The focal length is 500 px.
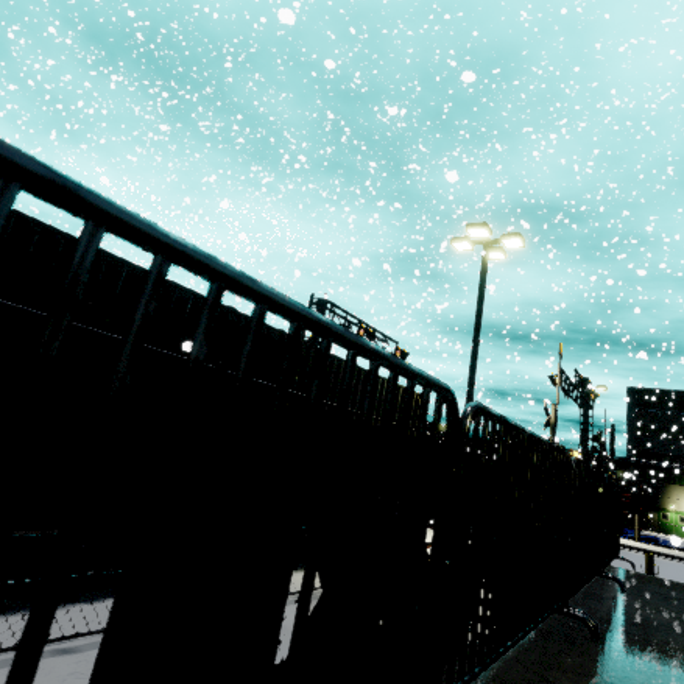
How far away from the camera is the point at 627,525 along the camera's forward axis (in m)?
46.5

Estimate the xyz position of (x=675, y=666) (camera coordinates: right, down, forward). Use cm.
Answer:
(176, 167, 268)

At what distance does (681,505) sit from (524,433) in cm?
6228

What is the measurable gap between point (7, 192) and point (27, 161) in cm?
4

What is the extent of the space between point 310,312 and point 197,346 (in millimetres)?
243

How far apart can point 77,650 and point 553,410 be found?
52.1 feet

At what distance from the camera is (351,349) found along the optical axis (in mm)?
1033

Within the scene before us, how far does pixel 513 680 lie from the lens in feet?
7.08

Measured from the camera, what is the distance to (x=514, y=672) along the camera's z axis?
2243mm

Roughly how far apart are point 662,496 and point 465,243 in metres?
50.4

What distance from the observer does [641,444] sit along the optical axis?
5447 cm

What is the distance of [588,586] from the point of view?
4562 millimetres

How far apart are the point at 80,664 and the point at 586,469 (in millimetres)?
5123

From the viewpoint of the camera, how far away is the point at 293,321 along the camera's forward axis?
34.8 inches

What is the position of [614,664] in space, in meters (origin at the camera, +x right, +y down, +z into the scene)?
(1.36, 1.57, 2.55)

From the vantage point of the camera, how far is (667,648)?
9.78 ft

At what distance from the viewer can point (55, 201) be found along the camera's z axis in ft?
1.80

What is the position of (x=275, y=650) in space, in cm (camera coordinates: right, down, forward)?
(-20, 95, 173)
